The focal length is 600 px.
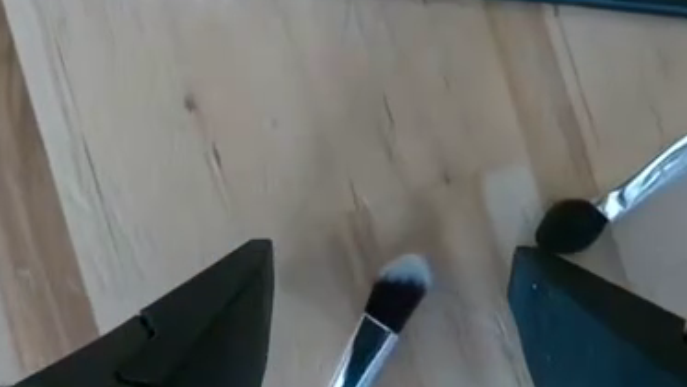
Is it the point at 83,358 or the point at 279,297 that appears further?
the point at 279,297

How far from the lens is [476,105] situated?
108 millimetres

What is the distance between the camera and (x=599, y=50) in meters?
0.106

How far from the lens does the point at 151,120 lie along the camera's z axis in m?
0.112

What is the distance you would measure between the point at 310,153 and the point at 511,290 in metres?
0.044

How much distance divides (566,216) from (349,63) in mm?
48

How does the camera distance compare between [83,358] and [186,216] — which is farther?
[186,216]

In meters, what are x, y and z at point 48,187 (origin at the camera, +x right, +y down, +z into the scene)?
(-0.057, -0.001, 0.115)

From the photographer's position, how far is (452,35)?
108 mm

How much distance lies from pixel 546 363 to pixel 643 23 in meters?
0.062

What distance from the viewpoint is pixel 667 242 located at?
0.349 feet

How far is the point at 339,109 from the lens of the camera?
4.33 inches

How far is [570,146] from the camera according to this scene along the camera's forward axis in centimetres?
10.7

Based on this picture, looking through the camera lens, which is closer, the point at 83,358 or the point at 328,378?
the point at 83,358

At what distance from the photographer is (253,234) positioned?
0.368ft

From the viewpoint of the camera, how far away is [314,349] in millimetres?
112

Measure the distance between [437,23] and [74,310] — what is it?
0.088 m

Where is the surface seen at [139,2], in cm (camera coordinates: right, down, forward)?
(-3.9, -3.6, 11.1)

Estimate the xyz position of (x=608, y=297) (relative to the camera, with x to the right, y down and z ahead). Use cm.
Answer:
(3.6, 1.4, 8.1)

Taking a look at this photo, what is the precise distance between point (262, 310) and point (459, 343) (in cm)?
3.8
